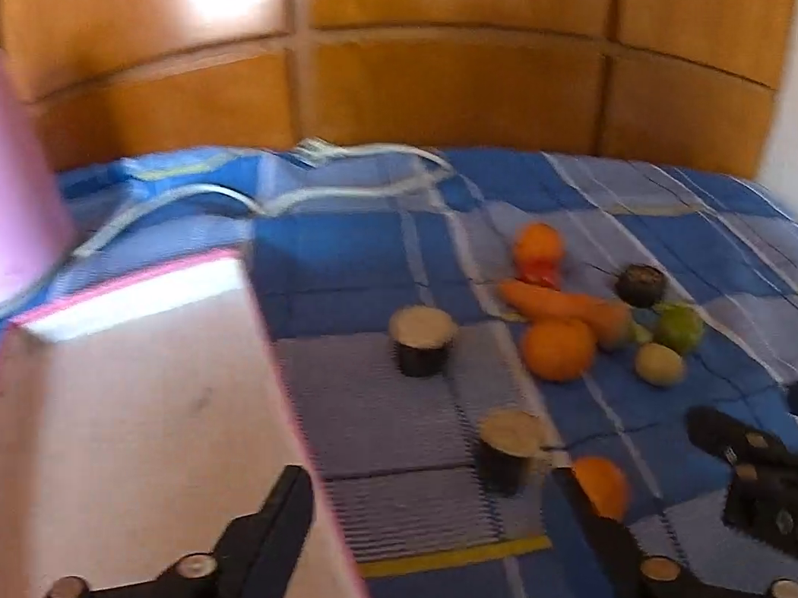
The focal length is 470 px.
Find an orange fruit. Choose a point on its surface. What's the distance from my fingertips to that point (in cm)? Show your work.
Where the fingertips would meet: pixel (425, 472), depth ≈ 13.1 cm
Orange fruit: pixel (558, 347), depth ≈ 24.8 cm
Ahead = object depth − fingertip depth = 24.8 − 13.1 = 11.7 cm
Right of the fingertips ≈ 7.3 cm
Down from the fingertips ≈ -3.6 cm
Distance = √(ahead² + right² + down²) = √(11.7² + 7.3² + (-3.6)²) = 14.3 cm
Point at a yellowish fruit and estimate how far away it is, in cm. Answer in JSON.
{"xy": [656, 365], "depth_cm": 25.2}
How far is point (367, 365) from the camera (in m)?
0.266
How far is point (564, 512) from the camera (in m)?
0.098
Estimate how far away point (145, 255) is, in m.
0.326
